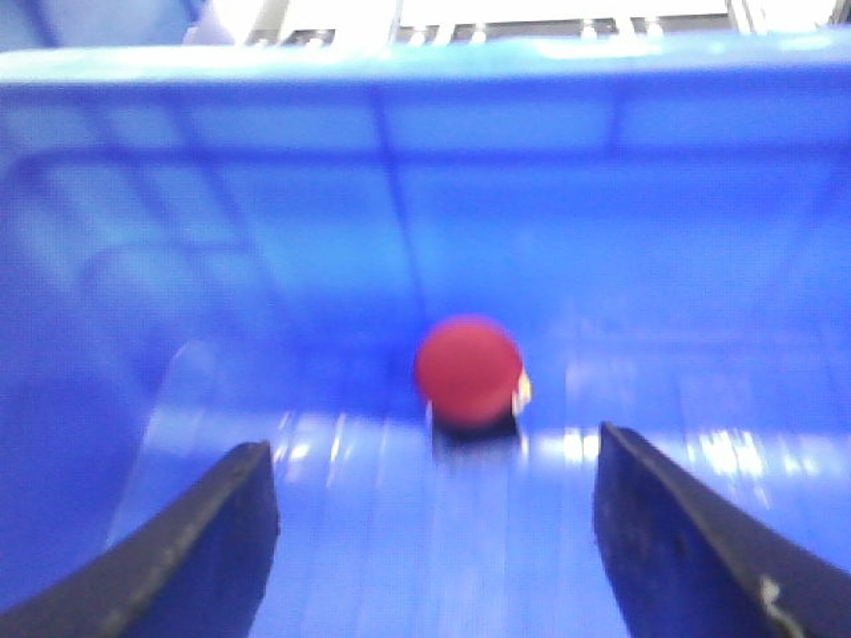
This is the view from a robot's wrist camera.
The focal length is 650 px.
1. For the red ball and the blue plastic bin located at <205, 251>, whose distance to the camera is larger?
the blue plastic bin
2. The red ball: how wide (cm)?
3.6 cm
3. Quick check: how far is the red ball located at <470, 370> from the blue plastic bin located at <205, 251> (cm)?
11.9 cm
